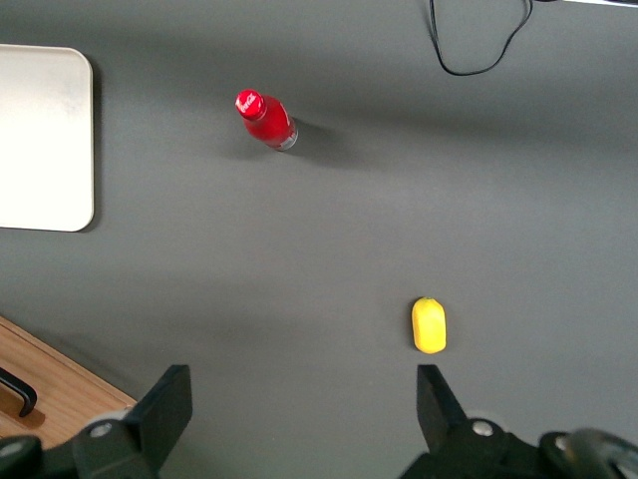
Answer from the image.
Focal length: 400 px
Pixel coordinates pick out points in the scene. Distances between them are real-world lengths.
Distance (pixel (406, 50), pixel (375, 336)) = 41.1 centimeters
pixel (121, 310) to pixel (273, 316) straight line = 23.0 centimeters
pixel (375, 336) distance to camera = 59.9 centimeters
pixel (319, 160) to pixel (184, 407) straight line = 45.9 centimeters
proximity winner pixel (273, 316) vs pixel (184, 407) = pixel (184, 407)
